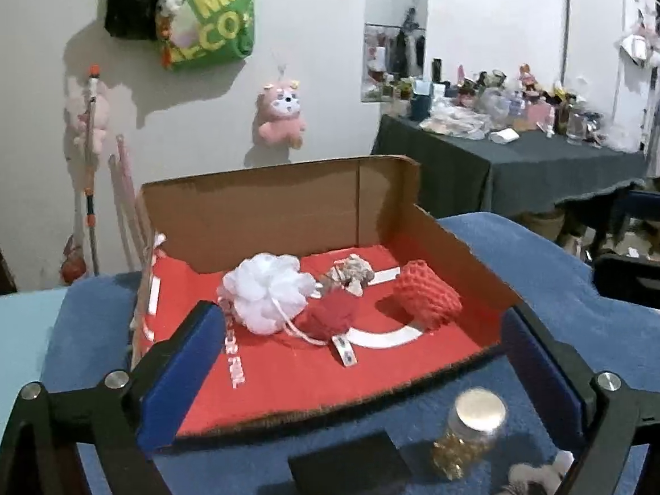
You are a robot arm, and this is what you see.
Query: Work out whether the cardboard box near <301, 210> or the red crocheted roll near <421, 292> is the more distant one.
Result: The farther one is the cardboard box.
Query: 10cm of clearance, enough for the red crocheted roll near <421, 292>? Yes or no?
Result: Yes
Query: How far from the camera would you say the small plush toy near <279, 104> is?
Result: It's 119cm away.
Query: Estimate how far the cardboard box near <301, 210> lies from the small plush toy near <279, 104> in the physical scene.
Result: roughly 85cm
